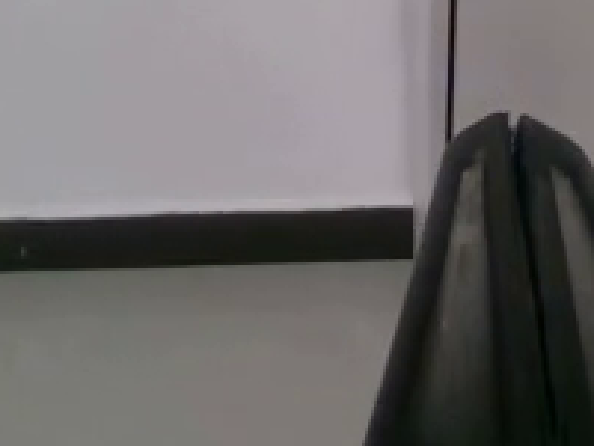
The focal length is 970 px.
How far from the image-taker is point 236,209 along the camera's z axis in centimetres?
87.8

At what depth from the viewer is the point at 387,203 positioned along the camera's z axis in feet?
2.839

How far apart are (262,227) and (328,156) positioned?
0.099m

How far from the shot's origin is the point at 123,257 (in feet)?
3.005

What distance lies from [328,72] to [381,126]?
7.1 centimetres

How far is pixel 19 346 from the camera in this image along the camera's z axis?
886mm

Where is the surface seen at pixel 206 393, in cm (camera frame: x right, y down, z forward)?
(-7.5, 14.3, 84.4)

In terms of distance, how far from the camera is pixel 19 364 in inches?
34.48

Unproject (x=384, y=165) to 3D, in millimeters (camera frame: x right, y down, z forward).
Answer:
(75, -51, 836)

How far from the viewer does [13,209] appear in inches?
34.85

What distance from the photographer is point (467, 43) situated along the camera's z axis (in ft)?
1.423

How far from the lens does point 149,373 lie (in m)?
0.860

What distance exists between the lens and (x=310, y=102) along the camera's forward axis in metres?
0.790

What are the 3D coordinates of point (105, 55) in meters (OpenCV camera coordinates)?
(-0.145, -0.129, 0.764)
